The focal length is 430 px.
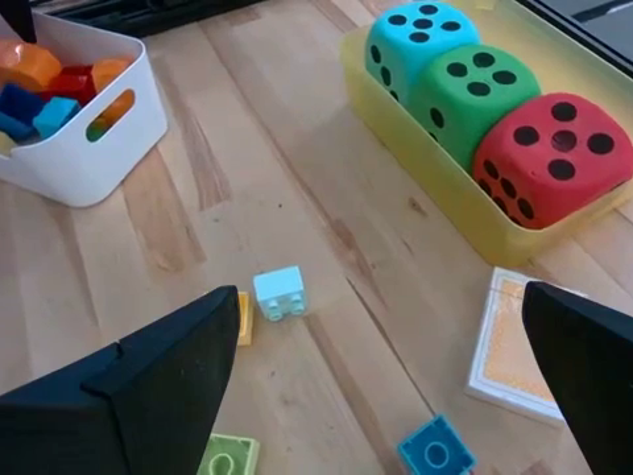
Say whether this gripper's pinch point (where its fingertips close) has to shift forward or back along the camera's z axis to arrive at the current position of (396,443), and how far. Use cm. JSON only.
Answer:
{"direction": "forward", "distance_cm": 15.3}

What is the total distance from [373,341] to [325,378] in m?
0.04

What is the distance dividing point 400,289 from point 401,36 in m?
0.21

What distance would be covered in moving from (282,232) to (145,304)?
115 millimetres

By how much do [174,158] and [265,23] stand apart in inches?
9.04

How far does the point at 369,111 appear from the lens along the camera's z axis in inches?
15.36

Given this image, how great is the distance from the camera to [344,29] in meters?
0.51

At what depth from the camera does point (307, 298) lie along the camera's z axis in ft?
1.05

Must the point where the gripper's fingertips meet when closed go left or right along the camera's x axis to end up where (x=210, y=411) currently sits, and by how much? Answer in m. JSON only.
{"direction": "left", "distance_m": 0.041}

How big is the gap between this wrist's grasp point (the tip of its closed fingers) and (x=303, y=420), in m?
0.19

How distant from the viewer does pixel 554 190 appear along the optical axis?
0.849 ft

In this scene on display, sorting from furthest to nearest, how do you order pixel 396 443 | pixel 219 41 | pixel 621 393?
pixel 219 41, pixel 396 443, pixel 621 393

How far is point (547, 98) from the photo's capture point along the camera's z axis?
28.6 cm

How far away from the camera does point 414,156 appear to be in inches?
13.78

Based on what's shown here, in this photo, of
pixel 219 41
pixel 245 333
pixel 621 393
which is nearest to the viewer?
pixel 621 393

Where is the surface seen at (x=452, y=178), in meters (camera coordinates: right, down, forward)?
(0.100, -0.043, 0.306)

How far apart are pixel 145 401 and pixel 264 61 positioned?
0.47 metres

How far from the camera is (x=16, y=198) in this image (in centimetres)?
39.4

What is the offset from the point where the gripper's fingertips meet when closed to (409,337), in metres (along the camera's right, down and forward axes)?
(0.046, 0.052, 0.189)

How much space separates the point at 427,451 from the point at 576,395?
17.8cm

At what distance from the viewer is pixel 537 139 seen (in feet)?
0.90

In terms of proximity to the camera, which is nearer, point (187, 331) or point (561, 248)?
point (187, 331)

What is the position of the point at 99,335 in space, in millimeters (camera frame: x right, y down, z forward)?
(-153, 70, 317)

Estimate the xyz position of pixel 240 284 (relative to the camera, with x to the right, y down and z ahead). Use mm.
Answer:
(-56, 35, 331)

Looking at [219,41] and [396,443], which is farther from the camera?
[219,41]

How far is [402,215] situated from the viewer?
35.4 centimetres

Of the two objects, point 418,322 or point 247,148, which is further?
point 247,148
